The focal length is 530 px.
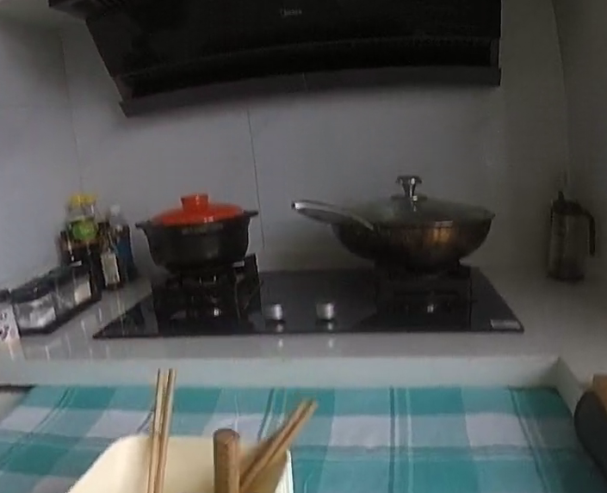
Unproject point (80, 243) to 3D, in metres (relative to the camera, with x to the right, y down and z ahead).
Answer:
(-0.544, -0.024, 1.230)

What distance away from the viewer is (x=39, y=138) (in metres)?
1.179

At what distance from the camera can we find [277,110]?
1.280 m

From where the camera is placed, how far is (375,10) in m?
1.050

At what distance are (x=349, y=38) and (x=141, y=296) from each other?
74.9 centimetres

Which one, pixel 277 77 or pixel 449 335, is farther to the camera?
pixel 277 77

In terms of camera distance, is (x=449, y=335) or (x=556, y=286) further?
(x=556, y=286)

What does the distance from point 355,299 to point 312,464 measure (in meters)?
0.465

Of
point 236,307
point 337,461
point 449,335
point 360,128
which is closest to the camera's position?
point 337,461

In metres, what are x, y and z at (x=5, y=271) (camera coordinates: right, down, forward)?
(-0.634, 0.029, 1.013)

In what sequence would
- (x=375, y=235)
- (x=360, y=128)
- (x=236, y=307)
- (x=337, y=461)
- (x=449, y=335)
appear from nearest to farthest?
(x=337, y=461)
(x=449, y=335)
(x=375, y=235)
(x=236, y=307)
(x=360, y=128)

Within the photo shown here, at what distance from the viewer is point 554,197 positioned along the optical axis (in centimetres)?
121.7

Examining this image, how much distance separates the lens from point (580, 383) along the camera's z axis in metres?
0.616

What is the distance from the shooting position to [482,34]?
1054mm

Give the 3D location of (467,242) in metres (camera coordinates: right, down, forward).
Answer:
(0.296, -0.018, 0.927)

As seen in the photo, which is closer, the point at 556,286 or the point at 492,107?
the point at 556,286

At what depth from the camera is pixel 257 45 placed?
112.0cm

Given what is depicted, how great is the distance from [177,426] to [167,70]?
83.6 cm

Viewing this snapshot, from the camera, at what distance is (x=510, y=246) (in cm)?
125.5

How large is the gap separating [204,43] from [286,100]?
252 millimetres

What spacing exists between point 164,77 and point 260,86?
227 mm

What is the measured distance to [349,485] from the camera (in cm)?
53.6

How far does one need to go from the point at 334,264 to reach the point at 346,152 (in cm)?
28.1
